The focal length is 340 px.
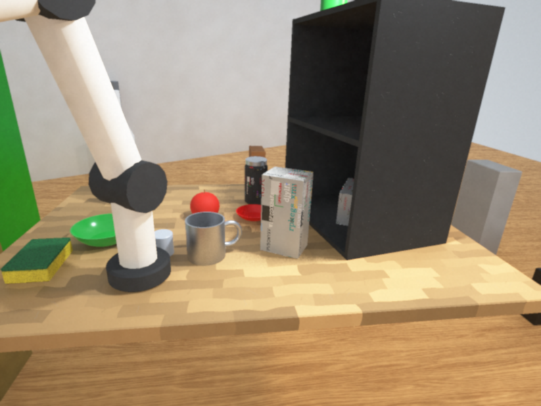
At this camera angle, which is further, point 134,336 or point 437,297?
point 437,297

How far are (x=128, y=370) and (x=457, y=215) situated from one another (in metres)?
1.978

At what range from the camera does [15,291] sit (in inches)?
22.37

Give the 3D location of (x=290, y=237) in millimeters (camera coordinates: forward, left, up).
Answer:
(685, -41, -69)

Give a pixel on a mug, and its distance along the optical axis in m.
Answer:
(207, 239), 0.641 m

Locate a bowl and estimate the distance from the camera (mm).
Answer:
(95, 230), 765 mm

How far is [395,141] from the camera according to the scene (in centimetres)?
63.1

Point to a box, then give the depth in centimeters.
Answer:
(285, 211), 67.0 centimeters

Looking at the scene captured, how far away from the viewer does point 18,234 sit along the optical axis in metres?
2.066

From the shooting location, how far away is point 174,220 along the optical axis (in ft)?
2.786

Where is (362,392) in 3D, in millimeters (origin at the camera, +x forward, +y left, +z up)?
(1175, -319, -659)

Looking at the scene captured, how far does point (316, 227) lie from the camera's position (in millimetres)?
818

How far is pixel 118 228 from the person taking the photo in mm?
556

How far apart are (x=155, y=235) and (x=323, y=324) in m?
0.366

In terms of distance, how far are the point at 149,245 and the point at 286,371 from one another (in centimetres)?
90.0

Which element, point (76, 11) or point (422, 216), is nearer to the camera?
point (76, 11)

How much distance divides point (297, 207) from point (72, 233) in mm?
466

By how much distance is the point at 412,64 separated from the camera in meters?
0.585

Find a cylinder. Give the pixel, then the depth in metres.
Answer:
(164, 240), 0.668 metres

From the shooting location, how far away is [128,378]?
1.195 m

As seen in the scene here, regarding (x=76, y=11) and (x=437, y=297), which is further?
(x=437, y=297)
